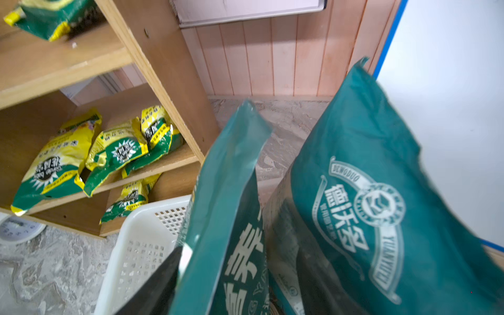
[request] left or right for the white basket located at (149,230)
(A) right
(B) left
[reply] B
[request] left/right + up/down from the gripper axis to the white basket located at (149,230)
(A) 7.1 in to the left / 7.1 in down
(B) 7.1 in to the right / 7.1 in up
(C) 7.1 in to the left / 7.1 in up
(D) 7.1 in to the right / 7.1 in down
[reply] A
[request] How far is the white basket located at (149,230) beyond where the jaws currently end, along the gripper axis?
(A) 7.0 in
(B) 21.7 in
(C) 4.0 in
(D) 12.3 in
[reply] A
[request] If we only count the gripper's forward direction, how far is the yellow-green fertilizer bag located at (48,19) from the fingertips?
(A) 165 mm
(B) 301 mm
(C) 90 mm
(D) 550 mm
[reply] A
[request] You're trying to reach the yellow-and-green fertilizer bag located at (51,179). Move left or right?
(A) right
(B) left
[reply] B
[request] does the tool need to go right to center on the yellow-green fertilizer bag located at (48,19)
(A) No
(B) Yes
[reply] A
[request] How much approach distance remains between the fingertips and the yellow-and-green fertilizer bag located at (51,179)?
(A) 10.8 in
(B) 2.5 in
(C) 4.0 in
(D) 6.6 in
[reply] D
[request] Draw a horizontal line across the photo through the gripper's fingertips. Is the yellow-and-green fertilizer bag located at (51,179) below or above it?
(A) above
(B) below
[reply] A
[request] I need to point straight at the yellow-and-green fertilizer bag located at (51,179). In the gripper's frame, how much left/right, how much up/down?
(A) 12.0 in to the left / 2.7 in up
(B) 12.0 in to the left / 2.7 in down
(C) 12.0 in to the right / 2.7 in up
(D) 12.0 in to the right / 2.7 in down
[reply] B
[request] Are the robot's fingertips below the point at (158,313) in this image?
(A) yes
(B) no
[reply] B
